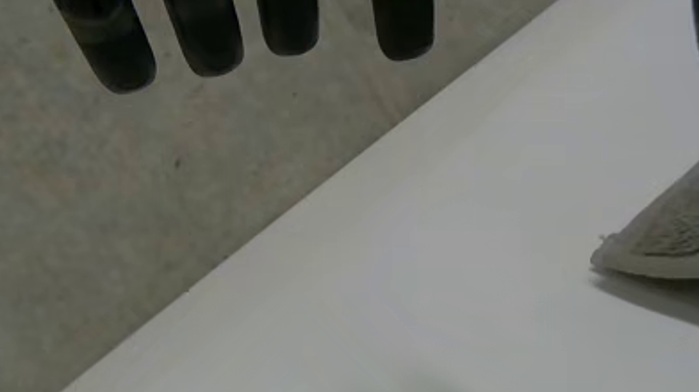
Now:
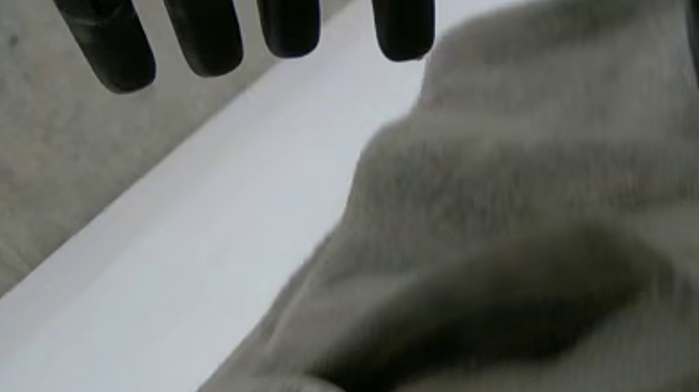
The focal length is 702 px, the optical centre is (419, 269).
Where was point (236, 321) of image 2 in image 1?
[669, 149]
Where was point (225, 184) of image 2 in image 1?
[608, 44]
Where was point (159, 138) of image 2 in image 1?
[519, 7]
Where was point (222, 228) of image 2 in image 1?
[619, 79]
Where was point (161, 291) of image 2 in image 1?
[564, 129]
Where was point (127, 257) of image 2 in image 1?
[511, 105]
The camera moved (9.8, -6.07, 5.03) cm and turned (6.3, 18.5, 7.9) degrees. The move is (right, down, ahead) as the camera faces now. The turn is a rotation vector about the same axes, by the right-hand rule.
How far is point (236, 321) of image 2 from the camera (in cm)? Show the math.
In image 1: (669, 149)
Lens distortion: small
Without the rotation = (669, 149) rotated by (-6.3, -18.5, -7.9) degrees = (419, 216)
Disparity in x = 419 - 236 = 183 px
Pixels from centre = 419 - 419 = 0 px
Depth = (focal length × move right - pixels from centre × move ahead) / disparity = (702 × 9.8 - 0 × 5.03) / 183 = (6879.6 - 0) / 183 = 6879.6 / 183 = 37.6 cm
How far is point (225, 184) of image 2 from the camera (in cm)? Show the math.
In image 1: (608, 44)
Lens distortion: small
Without the rotation = (608, 44) rotated by (-6.3, -18.5, -7.9) degrees = (350, 124)
Disparity in x = 350 - 225 = 125 px
Pixels from centre = 350 - 419 = -69 px
Depth = (focal length × move right - pixels from centre × move ahead) / disparity = (702 × 9.8 - (-69) × 5.03) / 125 = (6879.6 - (-347.07)) / 125 = 7226.67 / 125 = 57.8 cm
